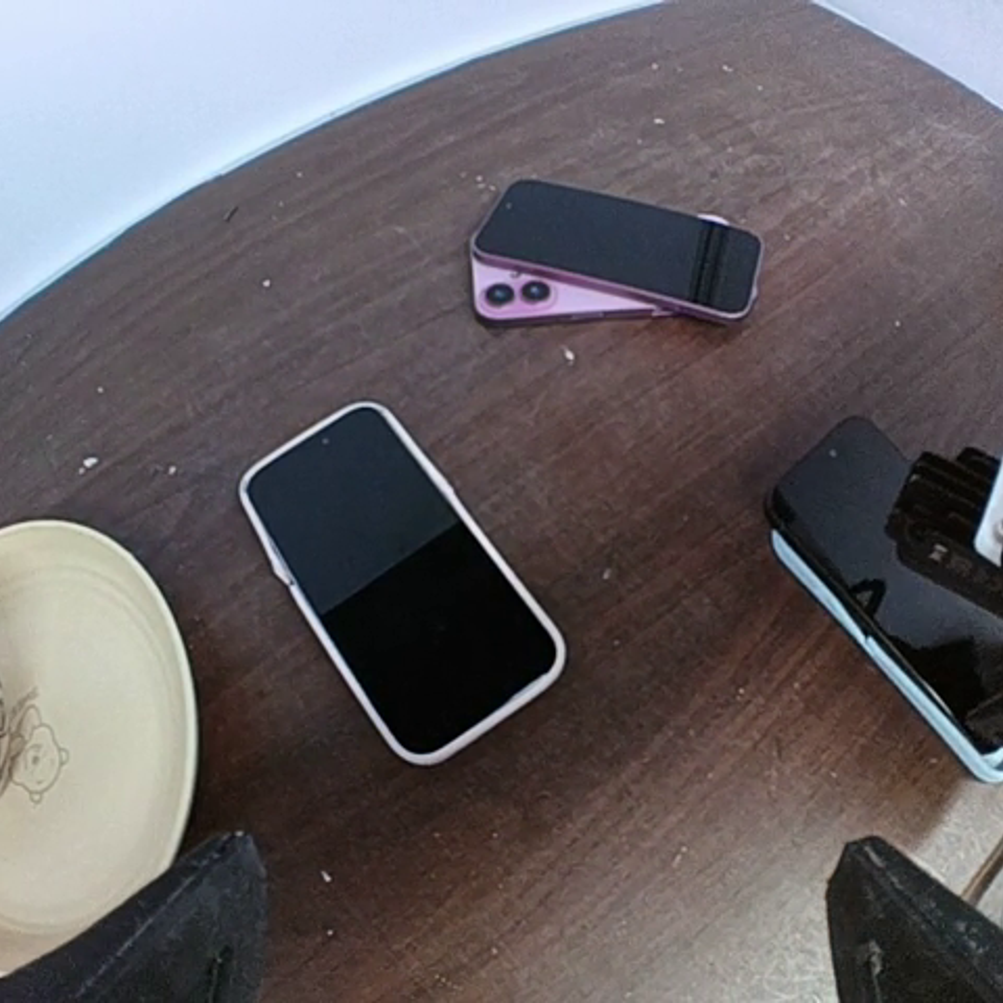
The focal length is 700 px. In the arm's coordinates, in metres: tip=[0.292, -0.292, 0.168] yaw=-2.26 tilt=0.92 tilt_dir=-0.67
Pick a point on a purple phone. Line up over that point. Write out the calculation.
Purple phone: pixel (682, 262)
Spot straight below the gripper: (557, 879)
Error right in the picture ≈ 0.064 m
Error up in the picture ≈ 0.282 m
Picture right, in the arm's axes = (cos(yaw), sin(yaw)) = (cos(-2.26), sin(-2.26)) = (-0.636, -0.772)
Picture up, in the arm's axes = (-sin(yaw), cos(yaw)) = (0.772, -0.636)
Move = error right × picture right + error up × picture up = 0.064 × (-0.636, -0.772) + 0.282 × (0.772, -0.636) = (0.177, -0.229) m
New position = tip + move = (0.292, -0.292) + (0.177, -0.229) = (0.469, -0.521) m
Length of the move = √(0.177² + (-0.229)²) = 0.289 m
Already lined up (within 0.02 m)? 0.289 ≥ 0.02, so no
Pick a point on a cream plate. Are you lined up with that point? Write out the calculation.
Cream plate: pixel (47, 600)
Spot straight below the gripper: (557, 879)
Error right in the picture ≈ -0.236 m
Error up in the picture ≈ 0.097 m
Picture right, in the arm's axes = (cos(yaw), sin(yaw)) = (cos(-2.26), sin(-2.26)) = (-0.636, -0.772)
Picture up, in the arm's axes = (-sin(yaw), cos(yaw)) = (0.772, -0.636)
Move = error right × picture right + error up × picture up = -0.236 × (-0.636, -0.772) + 0.097 × (0.772, -0.636) = (0.225, 0.120) m
New position = tip + move = (0.292, -0.292) + (0.225, 0.120) = (0.517, -0.172) m
Length of the move = √(0.225² + 0.120²) = 0.255 m
Lined up (within 0.02 m)? 0.255 ≥ 0.02, so no
